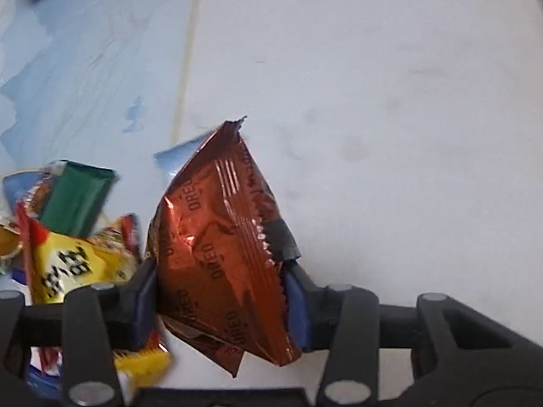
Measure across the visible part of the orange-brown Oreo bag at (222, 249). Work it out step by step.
Actual span ≈ 4.1 cm
Edge pixels: (156, 261), (291, 237)
Apparent span = √((291 - 156)² + (261 - 237)²) = 137 px
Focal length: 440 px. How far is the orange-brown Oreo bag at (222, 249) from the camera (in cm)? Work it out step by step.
Distance from the camera = focal length × actual span / apparent span = 440 × 4.1 / 137 = 13.2 cm
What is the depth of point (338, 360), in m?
0.067
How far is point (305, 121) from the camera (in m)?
0.304
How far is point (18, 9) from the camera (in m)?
0.492
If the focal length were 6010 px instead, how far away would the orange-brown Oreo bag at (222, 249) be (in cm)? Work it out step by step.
Distance from the camera = focal length × actual span / apparent span = 6010 × 4.1 / 137 = 179.9 cm
